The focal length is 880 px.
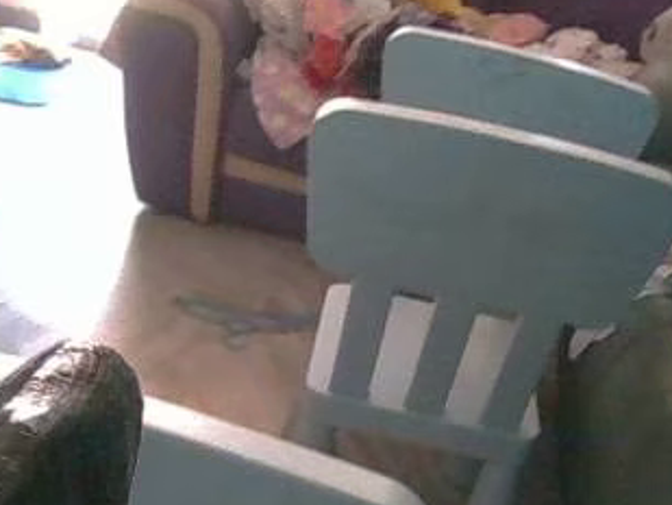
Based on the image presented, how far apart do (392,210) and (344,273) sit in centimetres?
9.1

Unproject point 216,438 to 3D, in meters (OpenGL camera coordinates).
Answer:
(-0.051, -0.080, -0.377)

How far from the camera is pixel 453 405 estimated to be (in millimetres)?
1014

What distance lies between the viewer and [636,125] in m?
1.123

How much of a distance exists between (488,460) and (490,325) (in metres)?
0.170

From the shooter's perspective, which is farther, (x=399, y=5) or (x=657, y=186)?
(x=399, y=5)

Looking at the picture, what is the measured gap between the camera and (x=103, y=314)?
157.5cm

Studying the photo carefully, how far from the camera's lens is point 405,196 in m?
0.868

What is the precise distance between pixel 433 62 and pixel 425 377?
0.424 m

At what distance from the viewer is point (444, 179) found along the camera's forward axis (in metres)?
0.853

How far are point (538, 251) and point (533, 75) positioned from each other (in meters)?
0.343

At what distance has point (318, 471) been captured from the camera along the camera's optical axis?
1.231ft

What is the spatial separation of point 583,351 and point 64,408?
1.106 metres

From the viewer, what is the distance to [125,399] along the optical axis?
9.4cm

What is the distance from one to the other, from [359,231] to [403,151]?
0.097 m

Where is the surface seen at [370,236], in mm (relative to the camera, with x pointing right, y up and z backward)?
(37, 16, -896)

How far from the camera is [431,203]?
868mm

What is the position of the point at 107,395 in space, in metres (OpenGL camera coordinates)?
(-0.023, -0.014, -0.089)

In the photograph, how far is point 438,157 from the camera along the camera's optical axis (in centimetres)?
84.4
